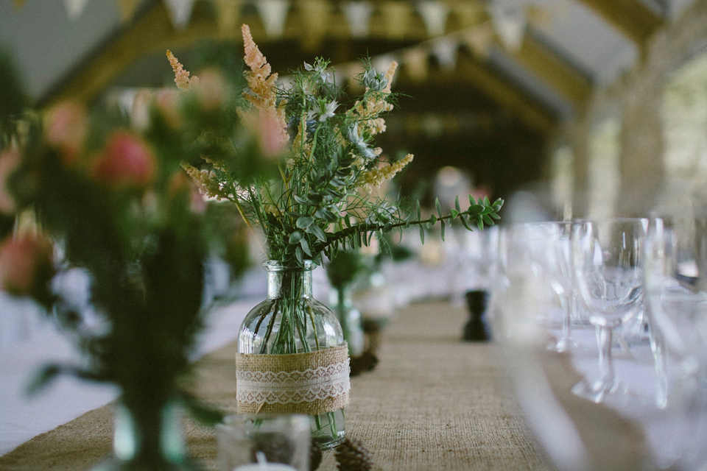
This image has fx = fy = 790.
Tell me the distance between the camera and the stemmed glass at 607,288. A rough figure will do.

700 mm

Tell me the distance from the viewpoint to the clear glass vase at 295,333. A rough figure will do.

685 mm

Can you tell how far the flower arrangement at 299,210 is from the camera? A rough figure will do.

661 mm

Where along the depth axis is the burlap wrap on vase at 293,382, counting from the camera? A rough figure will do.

666 mm

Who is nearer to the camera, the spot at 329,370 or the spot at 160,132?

the spot at 160,132

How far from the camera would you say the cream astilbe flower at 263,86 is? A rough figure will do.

645 mm

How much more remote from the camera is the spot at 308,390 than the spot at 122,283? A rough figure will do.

158 mm

